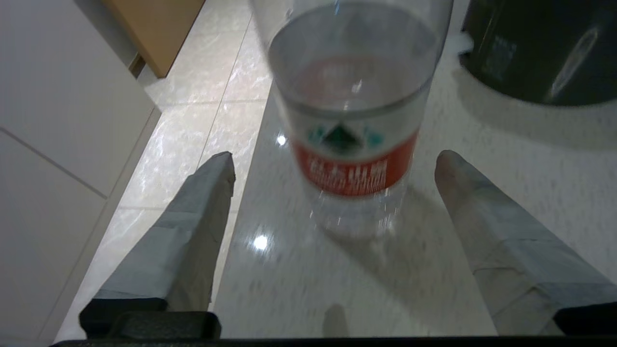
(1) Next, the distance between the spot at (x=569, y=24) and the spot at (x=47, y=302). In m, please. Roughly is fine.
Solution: 1.43
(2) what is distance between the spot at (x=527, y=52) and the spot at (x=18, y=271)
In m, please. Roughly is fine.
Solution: 1.33
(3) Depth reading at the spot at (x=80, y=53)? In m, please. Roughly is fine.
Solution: 1.14
